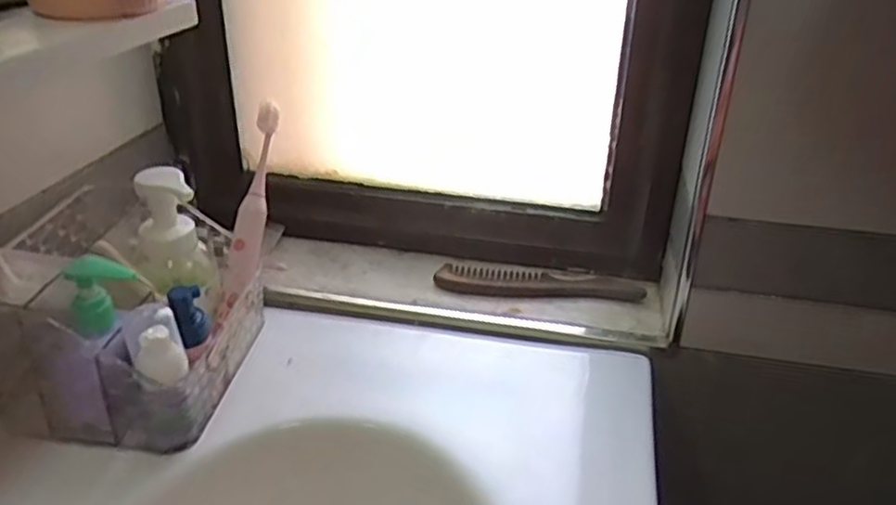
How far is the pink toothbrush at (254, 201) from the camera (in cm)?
61.0
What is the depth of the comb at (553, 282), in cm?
68.0
